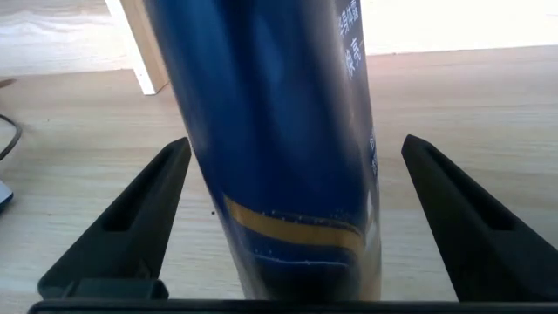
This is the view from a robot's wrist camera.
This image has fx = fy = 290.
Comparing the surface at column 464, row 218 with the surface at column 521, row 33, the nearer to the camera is the surface at column 464, row 218.
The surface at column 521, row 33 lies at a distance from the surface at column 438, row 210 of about 34 centimeters.
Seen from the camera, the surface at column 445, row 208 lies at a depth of 9 centimeters.
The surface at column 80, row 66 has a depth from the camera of 45 centimeters.
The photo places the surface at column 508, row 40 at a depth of 32 centimeters.
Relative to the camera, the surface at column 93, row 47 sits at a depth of 42 centimeters.
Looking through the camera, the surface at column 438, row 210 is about 10 centimeters away.
